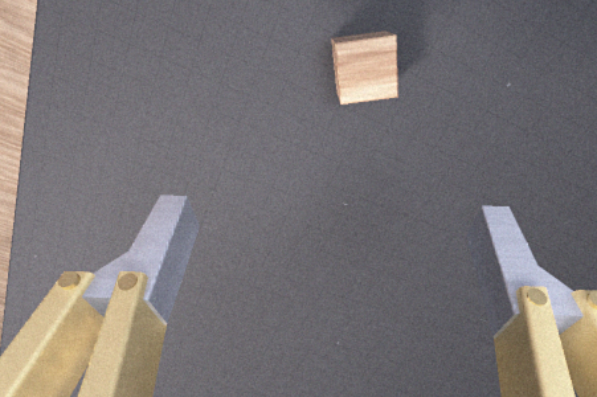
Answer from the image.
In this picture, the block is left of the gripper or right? right
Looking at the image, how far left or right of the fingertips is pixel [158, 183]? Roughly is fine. 11 centimeters left
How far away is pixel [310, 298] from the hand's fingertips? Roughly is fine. 18 centimeters
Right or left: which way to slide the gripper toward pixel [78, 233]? left
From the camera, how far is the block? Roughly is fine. 18 centimeters
